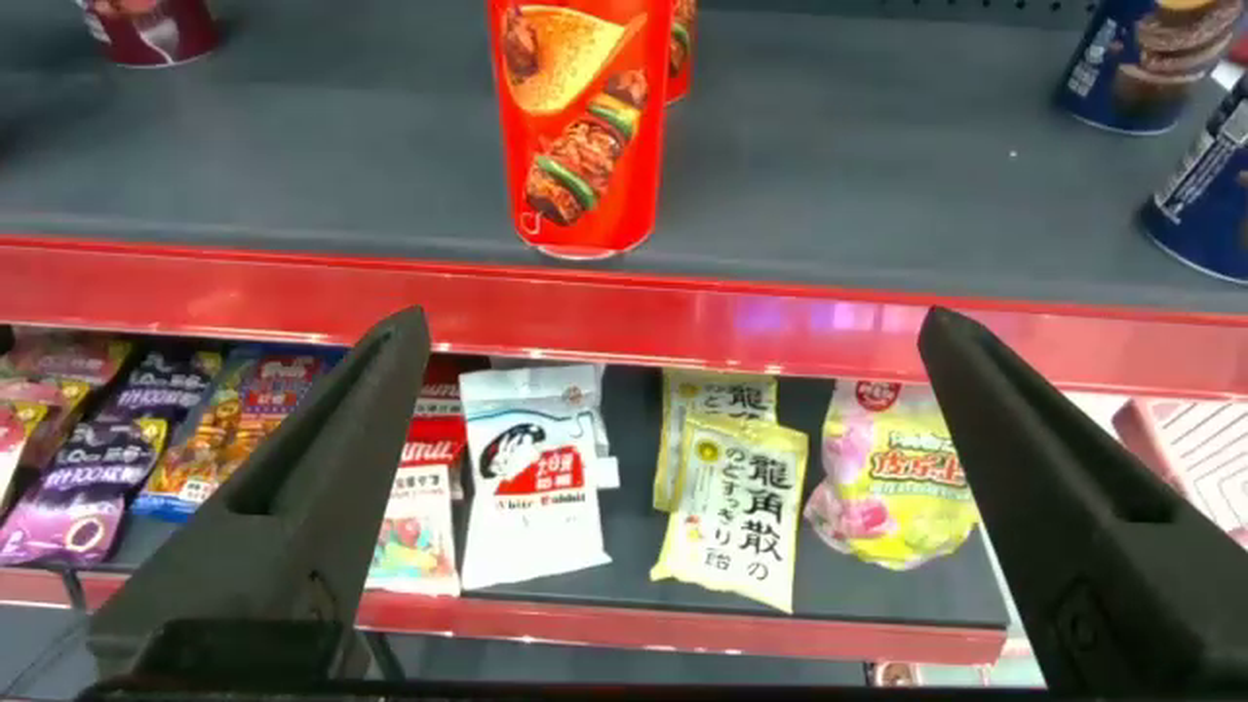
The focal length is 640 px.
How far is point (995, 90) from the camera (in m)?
0.407
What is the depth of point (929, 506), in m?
0.572
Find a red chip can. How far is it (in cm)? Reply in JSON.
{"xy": [582, 117], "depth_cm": 22.2}
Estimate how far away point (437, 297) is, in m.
0.272
